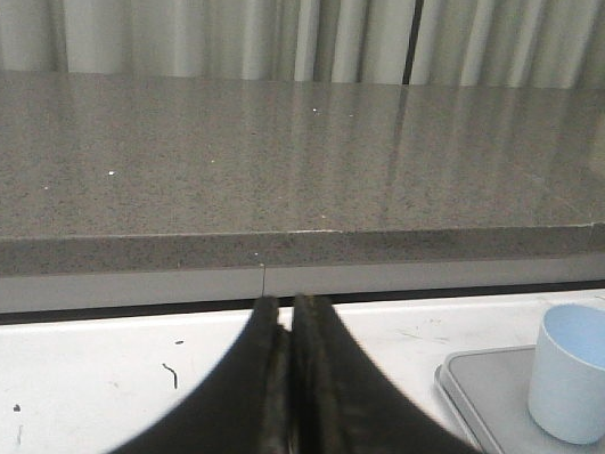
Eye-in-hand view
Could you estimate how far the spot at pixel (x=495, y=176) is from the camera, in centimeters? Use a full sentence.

From where the picture was taken, the spot at pixel (x=495, y=176) is about 74.4 cm away.

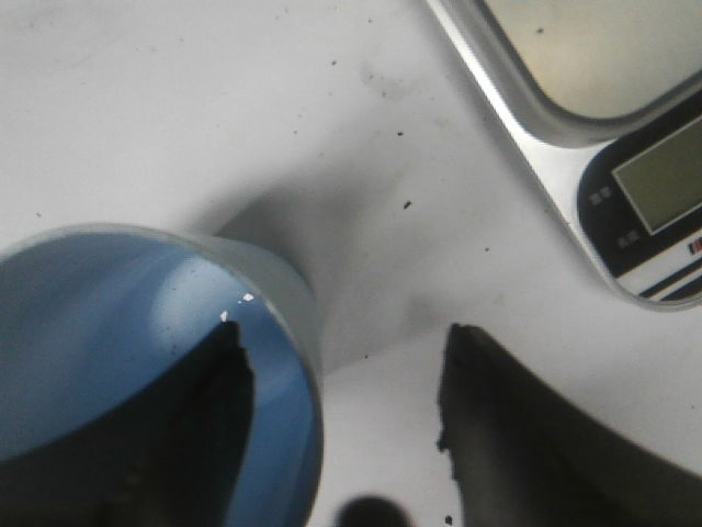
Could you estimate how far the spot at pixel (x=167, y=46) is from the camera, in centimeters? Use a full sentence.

From where the picture was taken, the spot at pixel (x=167, y=46) is about 16.8 cm away.

